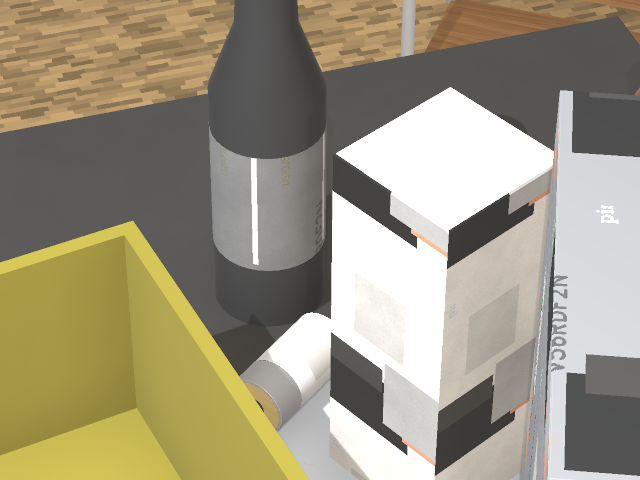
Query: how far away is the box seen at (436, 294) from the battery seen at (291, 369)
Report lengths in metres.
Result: 0.162
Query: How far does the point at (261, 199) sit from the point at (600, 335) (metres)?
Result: 0.365
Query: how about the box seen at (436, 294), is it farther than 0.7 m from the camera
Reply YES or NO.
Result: YES.
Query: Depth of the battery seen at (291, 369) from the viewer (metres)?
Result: 1.080
